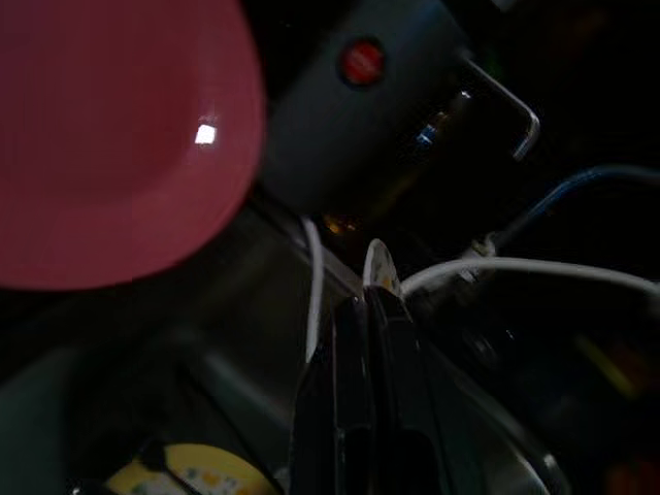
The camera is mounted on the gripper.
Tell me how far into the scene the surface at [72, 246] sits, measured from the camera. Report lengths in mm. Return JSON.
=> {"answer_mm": 198}
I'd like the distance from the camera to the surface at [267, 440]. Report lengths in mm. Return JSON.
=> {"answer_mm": 440}
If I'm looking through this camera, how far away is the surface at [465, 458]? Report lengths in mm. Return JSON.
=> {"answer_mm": 67}
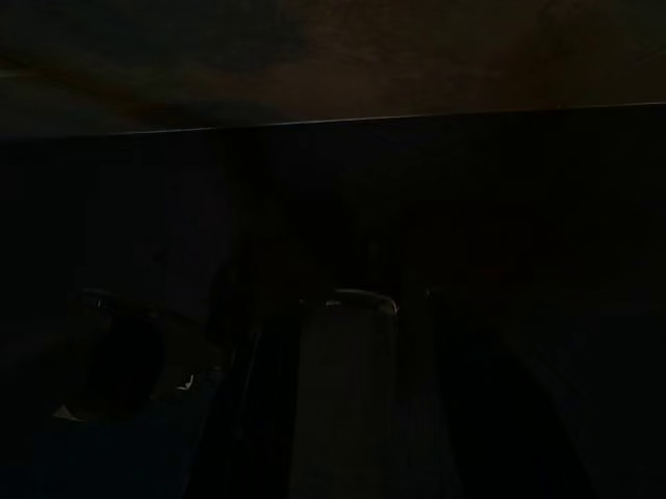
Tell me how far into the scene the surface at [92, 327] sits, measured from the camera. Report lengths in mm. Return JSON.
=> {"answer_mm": 324}
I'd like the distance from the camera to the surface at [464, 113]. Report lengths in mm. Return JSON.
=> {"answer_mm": 581}
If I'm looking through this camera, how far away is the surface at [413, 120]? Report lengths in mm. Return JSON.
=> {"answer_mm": 605}
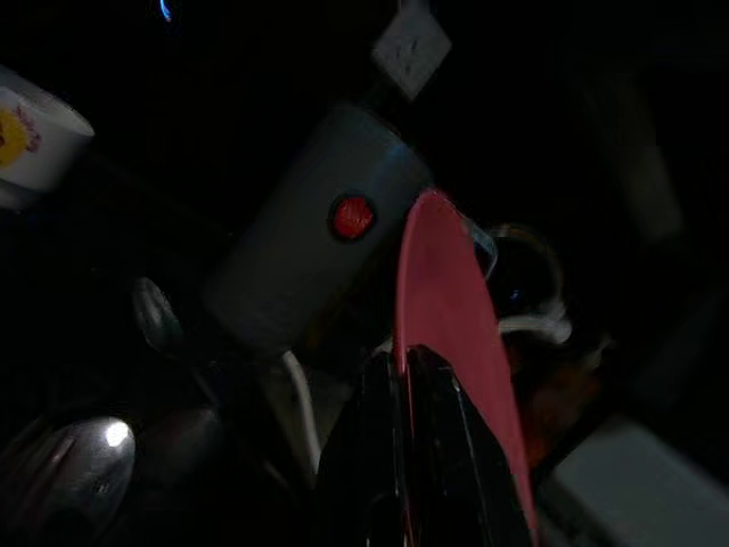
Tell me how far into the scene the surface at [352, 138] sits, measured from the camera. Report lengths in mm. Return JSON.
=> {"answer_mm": 415}
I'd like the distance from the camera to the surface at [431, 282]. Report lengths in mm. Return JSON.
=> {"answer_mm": 203}
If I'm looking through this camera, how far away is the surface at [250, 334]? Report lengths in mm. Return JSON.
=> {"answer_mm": 437}
